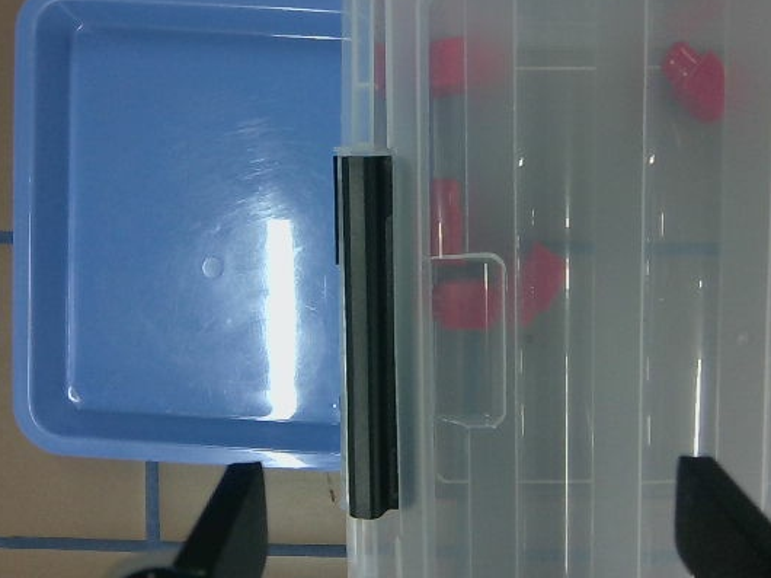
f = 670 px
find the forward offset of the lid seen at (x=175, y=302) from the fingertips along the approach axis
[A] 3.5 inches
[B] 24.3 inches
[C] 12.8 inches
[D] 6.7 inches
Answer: C
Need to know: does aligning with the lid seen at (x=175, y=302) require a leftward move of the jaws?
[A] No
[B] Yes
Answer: B
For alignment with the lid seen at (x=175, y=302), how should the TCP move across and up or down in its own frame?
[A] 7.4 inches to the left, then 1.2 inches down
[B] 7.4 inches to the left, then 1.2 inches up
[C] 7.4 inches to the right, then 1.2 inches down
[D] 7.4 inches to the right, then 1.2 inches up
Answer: A
